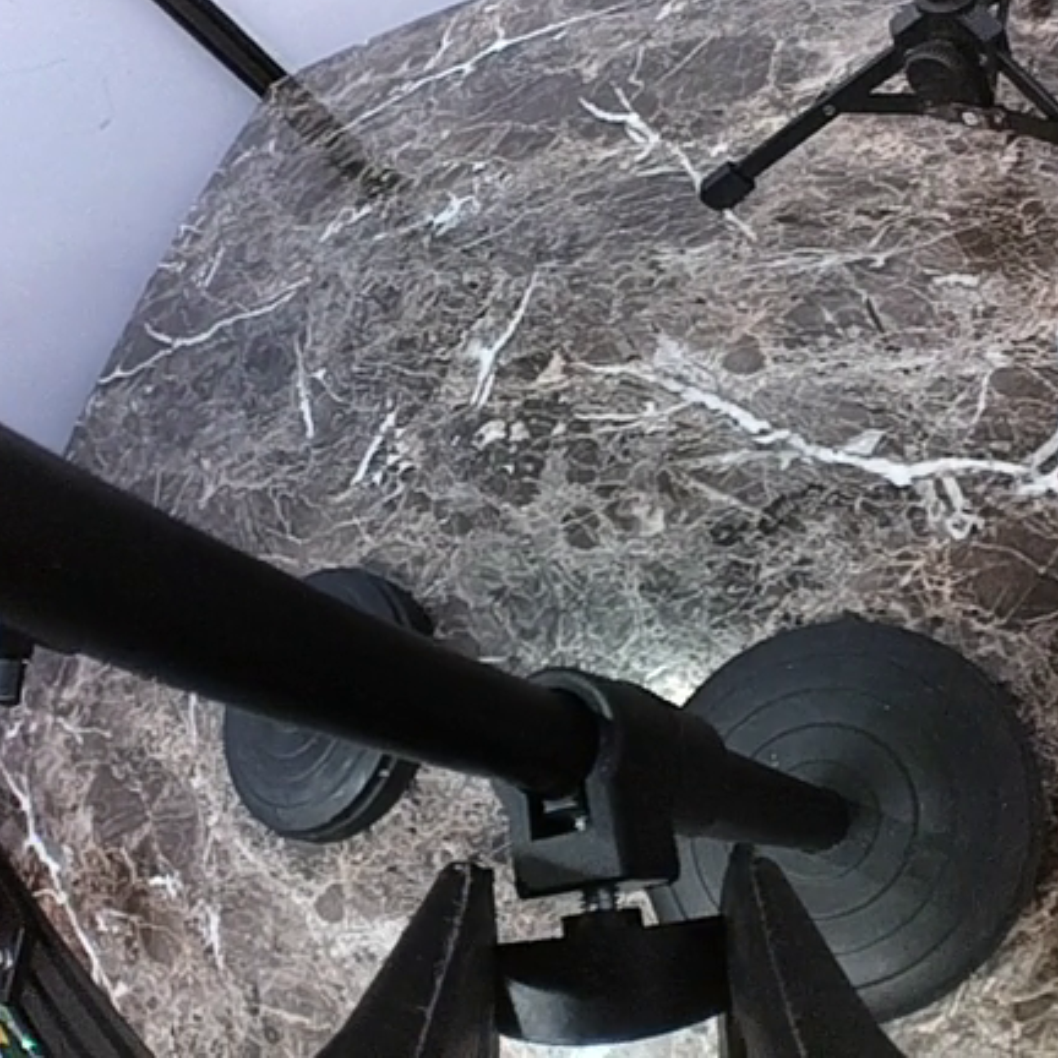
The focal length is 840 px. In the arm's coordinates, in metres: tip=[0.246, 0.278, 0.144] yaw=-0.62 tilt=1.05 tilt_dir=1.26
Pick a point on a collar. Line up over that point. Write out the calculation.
Collar: at (635, 802)
Where the gripper would land: (609, 897)
Gap right in the picture: about 0.007 m
Gap up in the picture: about 0.010 m
Picture right, in the arm's axes = (cos(yaw), sin(yaw)) = (cos(-0.62), sin(-0.62)) = (0.814, -0.581)
Picture up, in the arm's axes = (-sin(yaw), cos(yaw)) = (0.581, 0.814)
Move = gap right * picture right + gap up * picture up = 0.007 * (0.814, -0.581) + 0.010 * (0.581, 0.814) = (0.012, 0.004) m
Goal = tip + move = (0.246, 0.278) + (0.012, 0.004) = (0.258, 0.282) m
Distance to move = sqrt(0.012^2 + 0.004^2) = 0.013 m
Lined up to begin with (within 0.02 m)? 0.013 < 0.02, so yes
